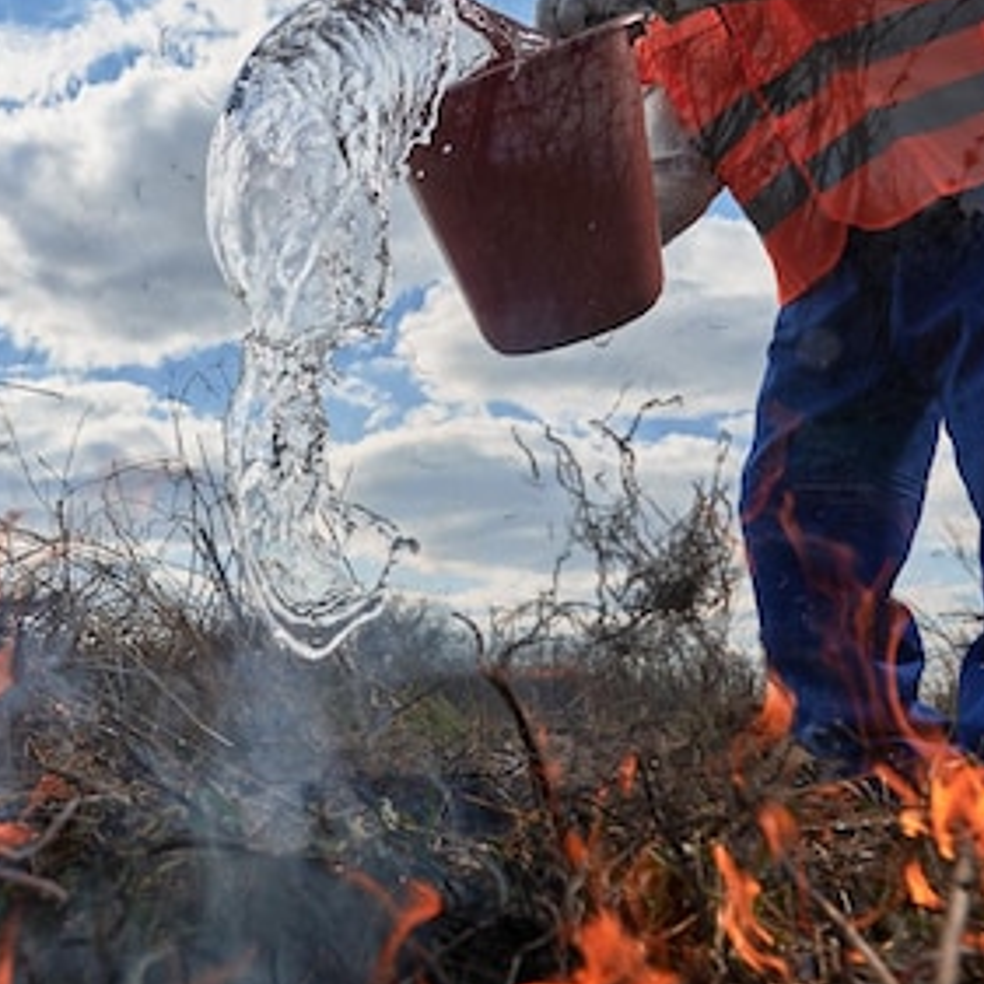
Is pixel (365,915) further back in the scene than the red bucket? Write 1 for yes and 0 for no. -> 0
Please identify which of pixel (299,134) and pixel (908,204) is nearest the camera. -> pixel (299,134)
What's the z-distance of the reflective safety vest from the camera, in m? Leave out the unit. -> 1.48
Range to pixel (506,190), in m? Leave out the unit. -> 1.34
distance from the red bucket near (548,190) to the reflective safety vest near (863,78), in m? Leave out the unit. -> 0.40
